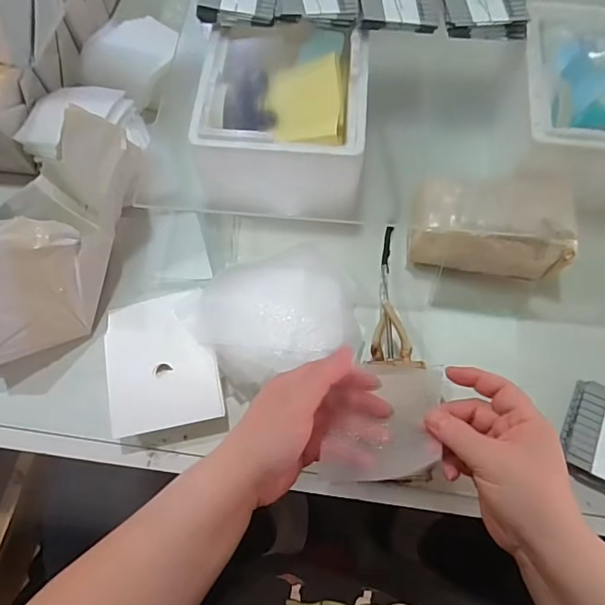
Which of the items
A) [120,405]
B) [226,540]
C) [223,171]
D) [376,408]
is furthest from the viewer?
[223,171]

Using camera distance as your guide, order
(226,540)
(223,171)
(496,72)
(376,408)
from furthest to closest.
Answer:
(496,72) → (223,171) → (376,408) → (226,540)

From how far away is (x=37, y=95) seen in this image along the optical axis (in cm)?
54.0

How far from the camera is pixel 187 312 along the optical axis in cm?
45.3

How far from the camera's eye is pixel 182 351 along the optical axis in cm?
44.6

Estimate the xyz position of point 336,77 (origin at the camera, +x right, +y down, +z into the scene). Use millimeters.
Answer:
(35, -232, 499)

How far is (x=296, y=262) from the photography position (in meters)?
0.463

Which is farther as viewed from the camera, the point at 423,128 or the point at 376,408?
the point at 423,128

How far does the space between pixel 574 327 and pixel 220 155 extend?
393 mm

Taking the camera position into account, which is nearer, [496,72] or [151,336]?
[151,336]

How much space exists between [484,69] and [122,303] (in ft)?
1.616

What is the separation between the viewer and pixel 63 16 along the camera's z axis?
56.5cm

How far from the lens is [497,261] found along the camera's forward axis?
469 millimetres

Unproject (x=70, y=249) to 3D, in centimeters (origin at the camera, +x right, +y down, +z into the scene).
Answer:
(-21.8, -5.0, 45.5)

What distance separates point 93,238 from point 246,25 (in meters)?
0.275

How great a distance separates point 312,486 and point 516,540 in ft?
0.589

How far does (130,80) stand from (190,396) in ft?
1.272

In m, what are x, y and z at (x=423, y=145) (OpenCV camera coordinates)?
(0.161, -0.210, 0.645)

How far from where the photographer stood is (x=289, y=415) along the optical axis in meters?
0.323

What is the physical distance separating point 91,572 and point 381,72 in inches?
24.43

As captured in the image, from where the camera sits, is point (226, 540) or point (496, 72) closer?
point (226, 540)

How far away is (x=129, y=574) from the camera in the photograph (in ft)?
1.018

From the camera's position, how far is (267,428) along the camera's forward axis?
0.322 meters
